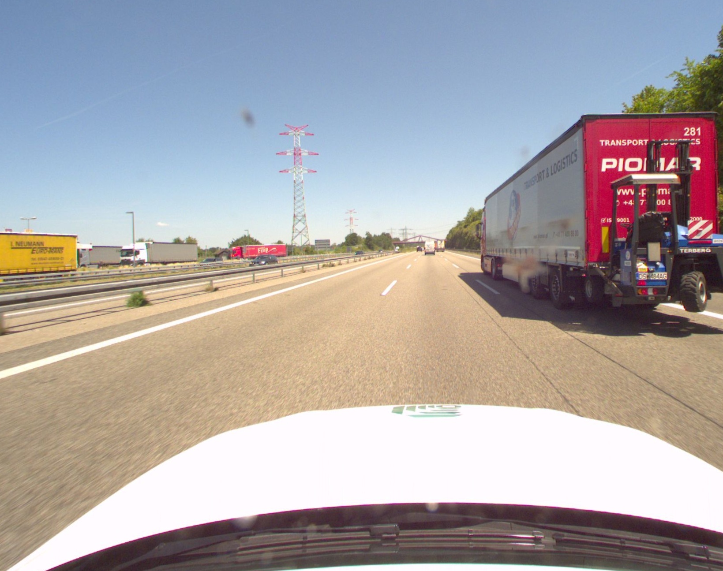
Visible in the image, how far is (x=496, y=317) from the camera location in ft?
29.3

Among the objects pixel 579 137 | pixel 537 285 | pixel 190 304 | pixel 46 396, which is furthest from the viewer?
pixel 190 304

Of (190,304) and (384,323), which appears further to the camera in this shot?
(190,304)

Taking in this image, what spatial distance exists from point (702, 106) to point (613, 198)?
2162mm

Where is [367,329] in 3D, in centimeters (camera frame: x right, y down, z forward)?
(18, 80, 822)

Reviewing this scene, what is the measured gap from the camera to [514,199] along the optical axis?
14.2m

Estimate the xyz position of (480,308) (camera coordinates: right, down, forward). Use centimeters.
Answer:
(299, 56, 1040)

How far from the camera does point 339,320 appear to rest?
9399 millimetres

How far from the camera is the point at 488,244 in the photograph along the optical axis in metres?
20.2

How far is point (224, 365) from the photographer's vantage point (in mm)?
6098

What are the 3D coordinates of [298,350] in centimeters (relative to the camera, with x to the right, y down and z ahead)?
(-88, 94, 678)

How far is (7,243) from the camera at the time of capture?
33470 millimetres

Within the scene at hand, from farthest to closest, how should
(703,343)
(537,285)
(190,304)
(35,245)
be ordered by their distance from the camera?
1. (35,245)
2. (190,304)
3. (537,285)
4. (703,343)

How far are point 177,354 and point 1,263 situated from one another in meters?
34.2

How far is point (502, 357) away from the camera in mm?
5766

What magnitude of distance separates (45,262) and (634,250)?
41377 mm

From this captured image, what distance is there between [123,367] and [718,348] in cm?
820

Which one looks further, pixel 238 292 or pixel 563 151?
pixel 238 292

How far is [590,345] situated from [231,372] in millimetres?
5076

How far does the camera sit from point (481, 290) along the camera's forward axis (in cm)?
1438

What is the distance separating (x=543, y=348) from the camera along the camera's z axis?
617cm

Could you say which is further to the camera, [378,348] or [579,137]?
[579,137]

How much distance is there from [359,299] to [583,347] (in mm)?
7616
